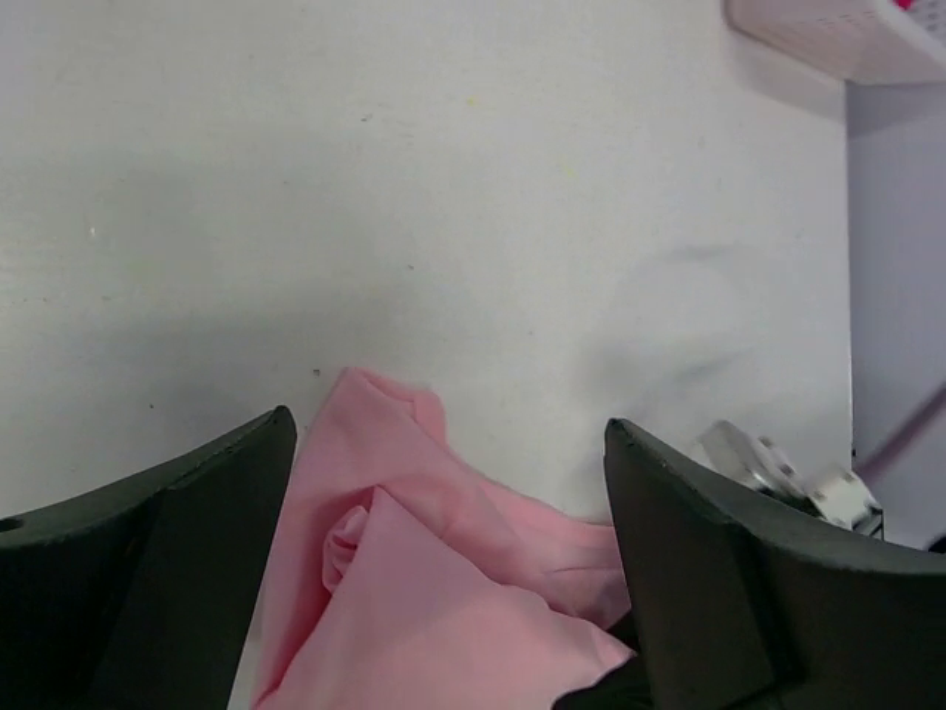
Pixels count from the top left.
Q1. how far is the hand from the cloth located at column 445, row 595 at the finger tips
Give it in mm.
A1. Around 115mm to the cloth located at column 445, row 595.

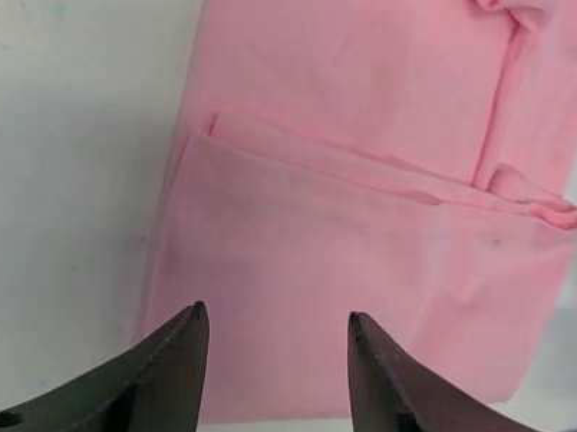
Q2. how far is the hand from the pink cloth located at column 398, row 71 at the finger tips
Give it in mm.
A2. Around 171mm to the pink cloth located at column 398, row 71.

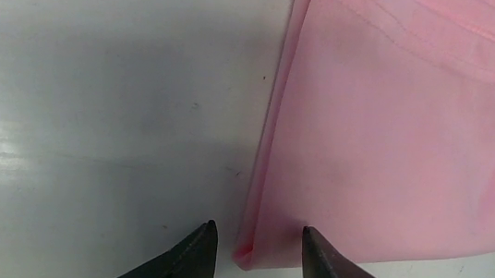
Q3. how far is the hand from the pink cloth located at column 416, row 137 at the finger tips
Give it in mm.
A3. Around 100mm to the pink cloth located at column 416, row 137.

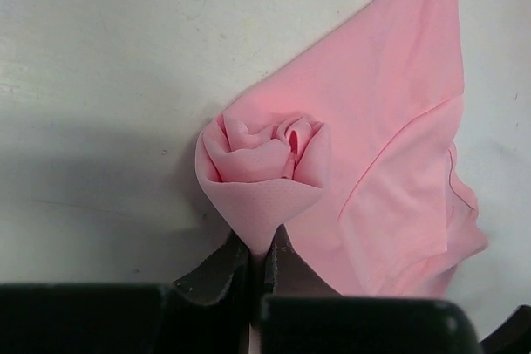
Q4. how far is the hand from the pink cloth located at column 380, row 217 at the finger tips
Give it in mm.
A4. Around 117mm to the pink cloth located at column 380, row 217.

